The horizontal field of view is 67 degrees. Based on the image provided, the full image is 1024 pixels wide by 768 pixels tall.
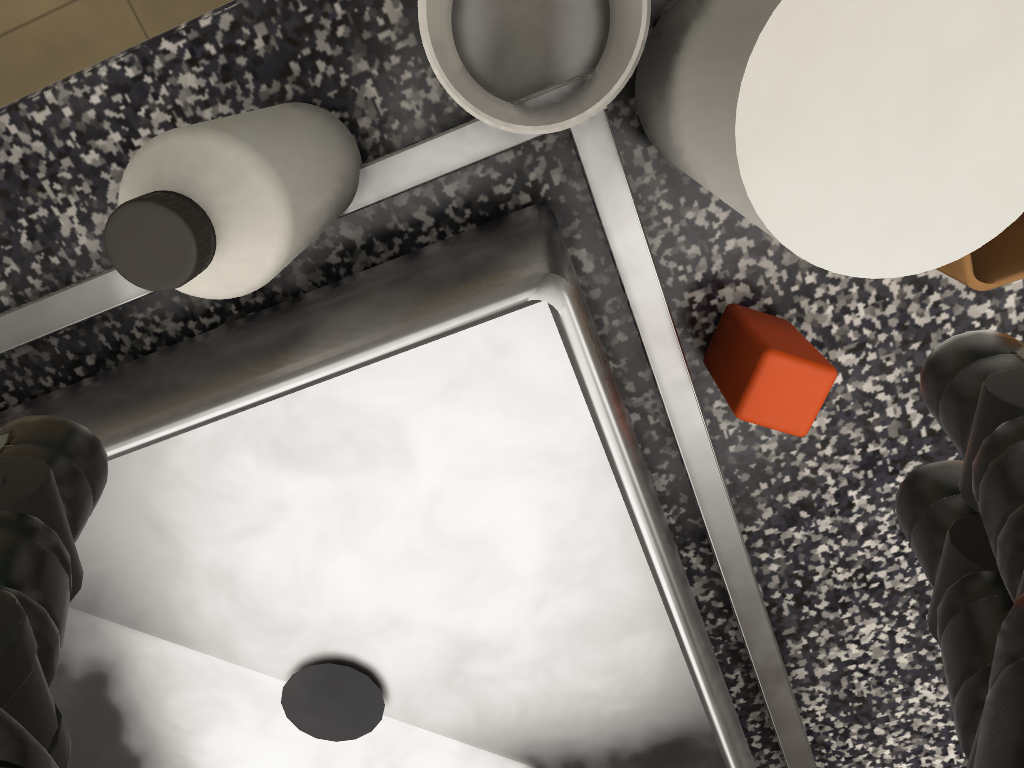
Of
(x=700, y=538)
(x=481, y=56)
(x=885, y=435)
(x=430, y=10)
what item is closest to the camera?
(x=430, y=10)

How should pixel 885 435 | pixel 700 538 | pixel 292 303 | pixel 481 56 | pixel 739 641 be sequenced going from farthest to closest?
pixel 739 641
pixel 700 538
pixel 885 435
pixel 292 303
pixel 481 56

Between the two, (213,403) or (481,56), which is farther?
(481,56)

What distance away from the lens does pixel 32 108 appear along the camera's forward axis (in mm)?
383

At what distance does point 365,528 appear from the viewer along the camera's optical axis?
1.535 feet

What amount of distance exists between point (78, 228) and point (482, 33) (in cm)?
23.4

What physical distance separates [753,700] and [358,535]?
0.296m

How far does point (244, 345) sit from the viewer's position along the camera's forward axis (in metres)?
0.354

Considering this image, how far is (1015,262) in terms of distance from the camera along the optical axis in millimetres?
345

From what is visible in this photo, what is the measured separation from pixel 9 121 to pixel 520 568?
0.366m

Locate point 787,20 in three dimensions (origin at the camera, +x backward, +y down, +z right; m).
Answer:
(-0.193, -0.091, 0.069)

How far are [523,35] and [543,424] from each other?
20.2 cm

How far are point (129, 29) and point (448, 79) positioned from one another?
3.801 ft

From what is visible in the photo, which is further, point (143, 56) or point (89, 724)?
point (89, 724)

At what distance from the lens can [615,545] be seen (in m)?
0.471

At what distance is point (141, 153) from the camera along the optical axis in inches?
10.04

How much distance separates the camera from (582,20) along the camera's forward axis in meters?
0.360

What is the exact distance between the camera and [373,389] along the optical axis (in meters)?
0.431

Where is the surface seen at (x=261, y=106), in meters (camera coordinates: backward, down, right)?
(-0.382, -0.137, -0.124)

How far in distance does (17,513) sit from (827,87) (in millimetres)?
199

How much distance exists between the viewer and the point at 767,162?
207 millimetres

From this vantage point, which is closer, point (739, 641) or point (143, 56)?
point (143, 56)

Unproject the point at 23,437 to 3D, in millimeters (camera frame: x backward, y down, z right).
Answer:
(-118, 8, -74)
